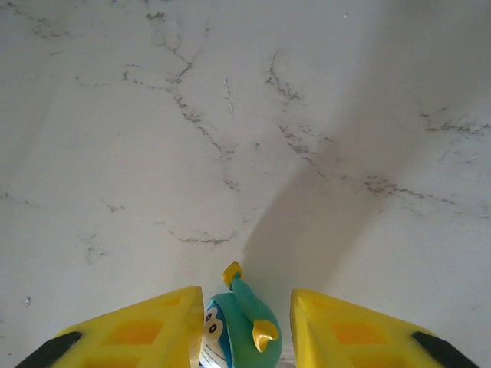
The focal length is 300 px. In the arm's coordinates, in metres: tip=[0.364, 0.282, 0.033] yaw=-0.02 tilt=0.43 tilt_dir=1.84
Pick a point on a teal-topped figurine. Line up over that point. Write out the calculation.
Teal-topped figurine: pixel (241, 333)
Where the gripper would land: (247, 302)
Error right in the picture ≈ 0.000 m
Error up in the picture ≈ -0.002 m
Picture right, in the arm's axes = (cos(yaw), sin(yaw)) = (cos(-0.02), sin(-0.02)) = (1.000, -0.020)
Picture up, in the arm's axes = (-sin(yaw), cos(yaw)) = (0.020, 1.000)
Move = error right × picture right + error up × picture up = 0.000 × (1.000, -0.020) + (-0.002) × (0.020, 1.000) = (0.000, -0.002) m
Target = tip + move = (0.364, 0.282) + (0.000, -0.002) = (0.364, 0.280) m
Length of the move = √(0.000² + (-0.002)²) = 0.002 m
Lined up before moving (within 0.02 m)? 0.002 < 0.02, so yes
